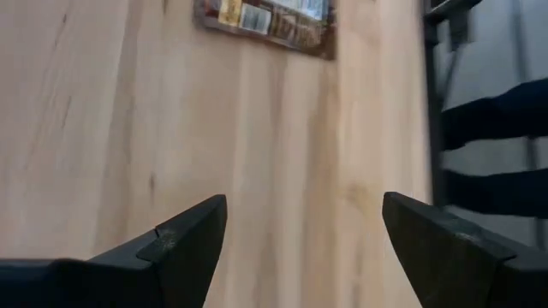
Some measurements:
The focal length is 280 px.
Query: To grab the packet located at (266,20), do I steer left or right?
Result: left
Query: you need to point at the packet located at (266,20) - up or down in your camera picture?
Result: up
Query: If we only count the gripper's forward direction, how far is the packet located at (266,20) from the fingertips? A rough figure will do.
Result: 16 centimetres
